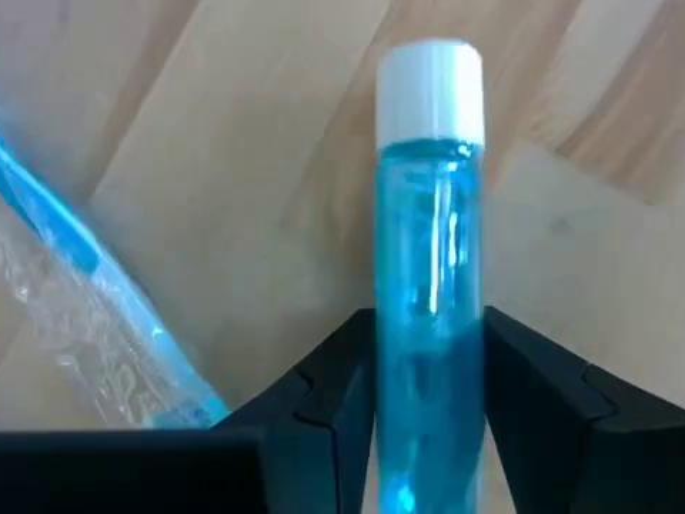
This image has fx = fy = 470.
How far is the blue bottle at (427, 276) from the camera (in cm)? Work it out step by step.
True size ~ 2.0 cm
Opposite edges: (374, 276), (480, 276)
Size in the image = 480 - 374 = 106 px
Depth = focal length * true size / size in the image = 470 * 2.0 / 106 = 8.9 cm
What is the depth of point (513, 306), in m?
0.10
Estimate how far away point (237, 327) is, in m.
0.10
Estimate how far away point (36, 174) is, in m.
0.10
